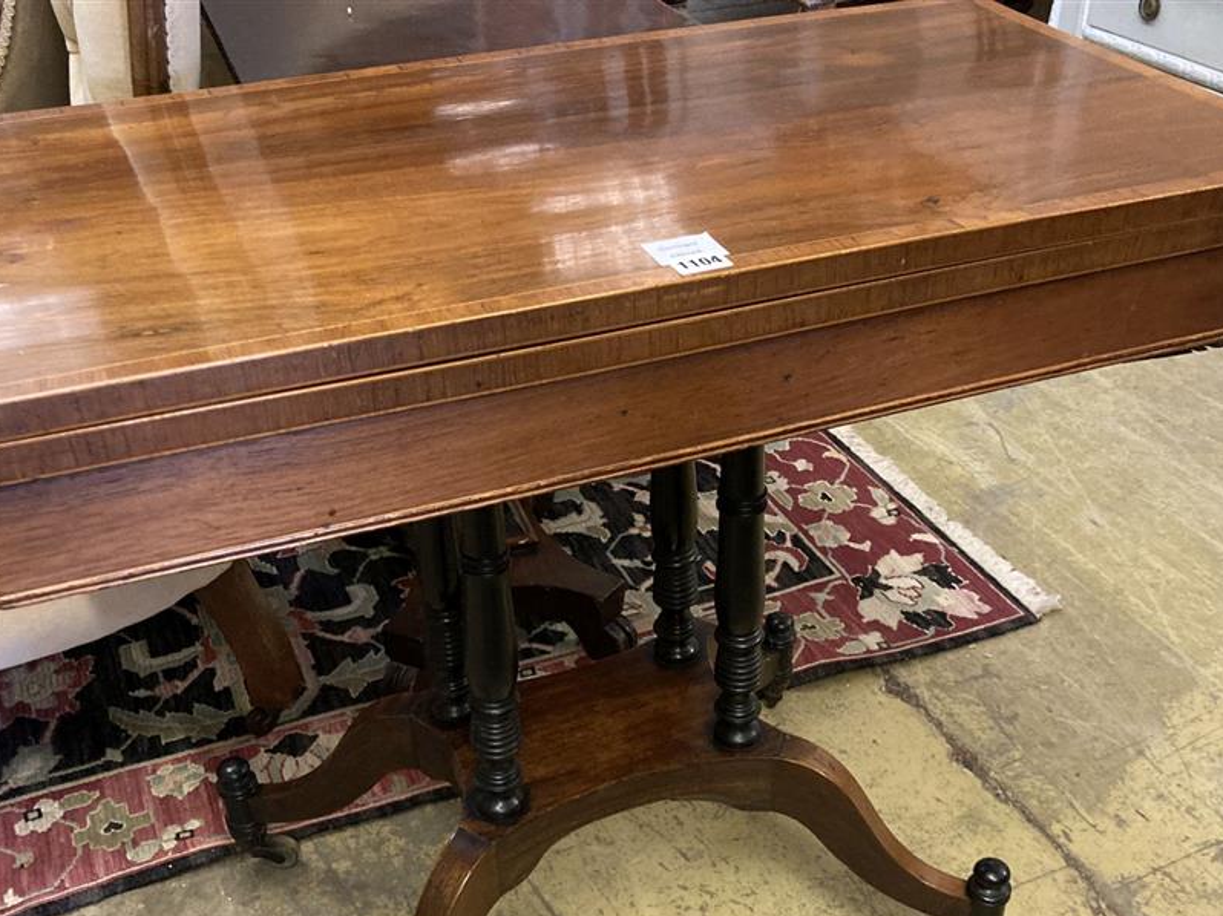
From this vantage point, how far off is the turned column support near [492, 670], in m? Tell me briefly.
I'd say 1.57 metres.

